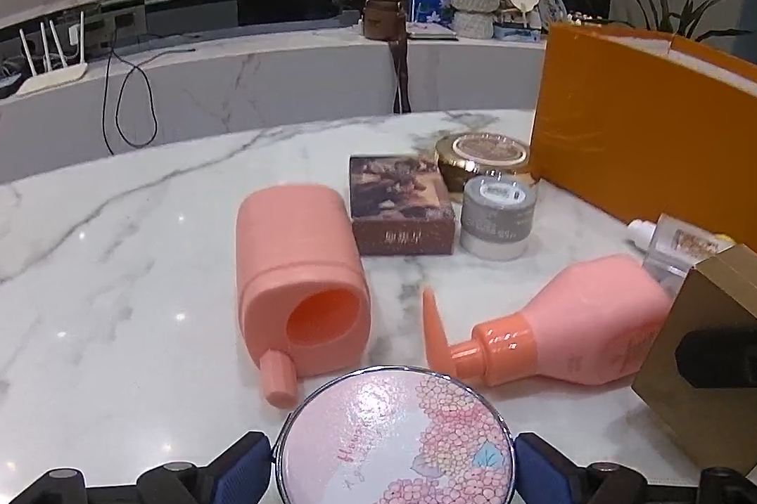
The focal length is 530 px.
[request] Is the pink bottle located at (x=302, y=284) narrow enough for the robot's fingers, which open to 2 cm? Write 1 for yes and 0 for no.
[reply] 0
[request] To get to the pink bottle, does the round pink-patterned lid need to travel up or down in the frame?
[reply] Up
